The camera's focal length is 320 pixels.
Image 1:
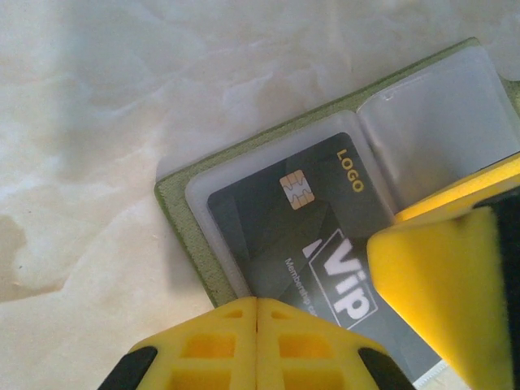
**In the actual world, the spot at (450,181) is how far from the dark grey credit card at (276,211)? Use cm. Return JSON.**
{"result_cm": 7.3}

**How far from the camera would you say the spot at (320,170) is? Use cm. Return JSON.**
{"result_cm": 10.3}

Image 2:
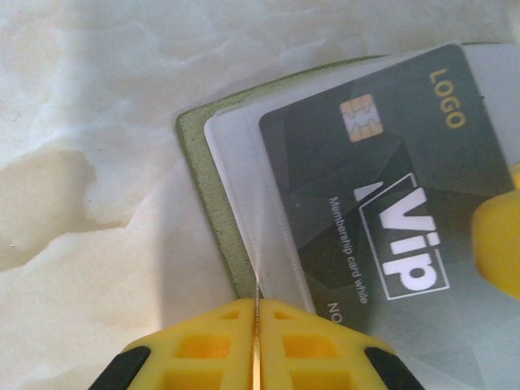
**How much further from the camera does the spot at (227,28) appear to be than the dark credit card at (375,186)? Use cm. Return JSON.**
{"result_cm": 2.2}

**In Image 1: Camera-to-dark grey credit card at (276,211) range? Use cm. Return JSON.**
{"result_cm": 9.6}

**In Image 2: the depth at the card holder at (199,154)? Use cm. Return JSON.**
{"result_cm": 9.7}

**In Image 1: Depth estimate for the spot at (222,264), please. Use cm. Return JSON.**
{"result_cm": 9.7}

